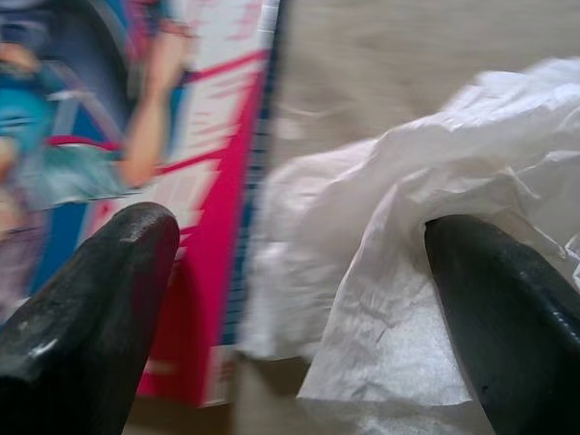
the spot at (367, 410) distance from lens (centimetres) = 8.8
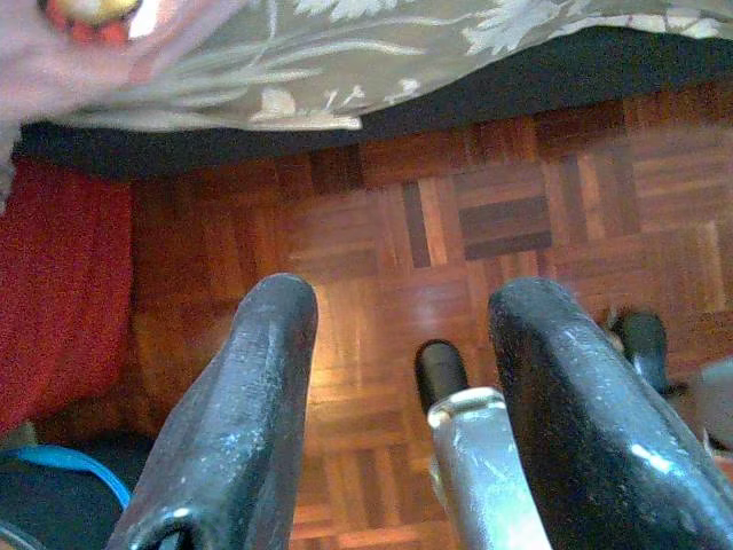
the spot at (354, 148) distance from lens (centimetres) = 67.6
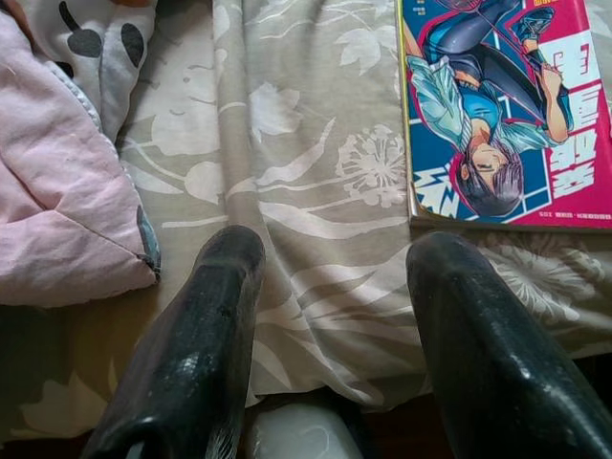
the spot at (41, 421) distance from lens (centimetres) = 23.6
